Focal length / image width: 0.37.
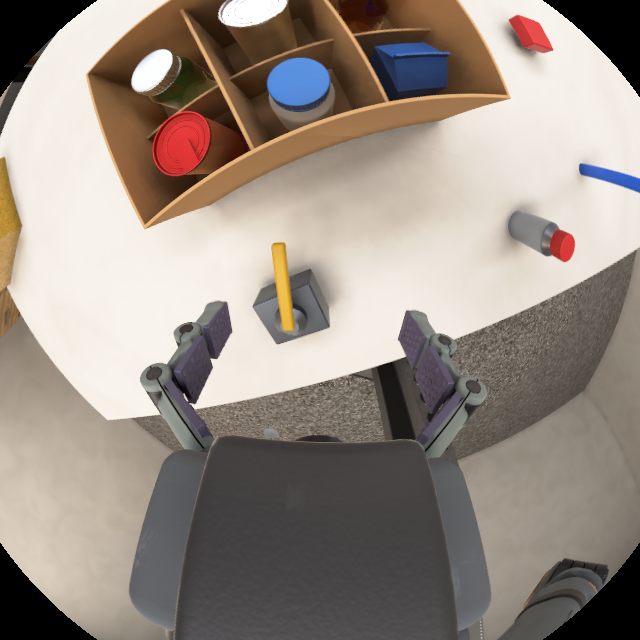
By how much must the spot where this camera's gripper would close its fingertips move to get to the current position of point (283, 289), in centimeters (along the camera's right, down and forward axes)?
(-3.1, -2.8, 7.0)

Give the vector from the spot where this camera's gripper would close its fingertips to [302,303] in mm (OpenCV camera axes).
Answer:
(-16, -18, 109)

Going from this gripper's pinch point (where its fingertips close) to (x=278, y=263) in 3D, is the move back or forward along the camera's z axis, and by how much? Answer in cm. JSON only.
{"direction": "forward", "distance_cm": 5.6}

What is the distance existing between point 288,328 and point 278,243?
0.281ft

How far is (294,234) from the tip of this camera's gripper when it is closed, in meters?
0.149

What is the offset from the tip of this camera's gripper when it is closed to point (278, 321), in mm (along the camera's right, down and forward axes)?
(-41, 1, 103)

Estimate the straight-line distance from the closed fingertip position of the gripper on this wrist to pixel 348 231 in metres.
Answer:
0.151

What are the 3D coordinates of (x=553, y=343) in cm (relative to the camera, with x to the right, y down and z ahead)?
(213.7, 21.5, 138.3)

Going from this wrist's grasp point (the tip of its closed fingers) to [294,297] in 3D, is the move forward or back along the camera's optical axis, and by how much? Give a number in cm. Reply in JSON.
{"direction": "forward", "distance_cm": 10.5}

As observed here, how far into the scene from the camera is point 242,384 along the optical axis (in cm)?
39.1

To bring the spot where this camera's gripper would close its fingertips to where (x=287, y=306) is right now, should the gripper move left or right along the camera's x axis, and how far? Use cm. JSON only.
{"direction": "left", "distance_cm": 2.8}

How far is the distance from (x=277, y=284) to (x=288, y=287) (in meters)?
0.010

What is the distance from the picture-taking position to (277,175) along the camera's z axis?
0.213 metres

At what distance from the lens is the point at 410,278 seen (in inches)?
10.98

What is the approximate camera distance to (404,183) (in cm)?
21.5

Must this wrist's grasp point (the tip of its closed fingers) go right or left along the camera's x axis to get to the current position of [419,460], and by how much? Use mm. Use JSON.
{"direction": "right", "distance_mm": 16}

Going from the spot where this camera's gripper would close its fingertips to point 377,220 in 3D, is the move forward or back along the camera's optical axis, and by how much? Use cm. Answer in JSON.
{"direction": "forward", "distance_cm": 10.0}

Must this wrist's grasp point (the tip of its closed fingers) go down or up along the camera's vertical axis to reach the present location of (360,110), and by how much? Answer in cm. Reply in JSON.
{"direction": "up", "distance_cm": 11.7}

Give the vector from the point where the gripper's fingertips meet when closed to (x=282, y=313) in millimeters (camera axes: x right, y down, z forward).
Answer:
(-34, -6, 84)
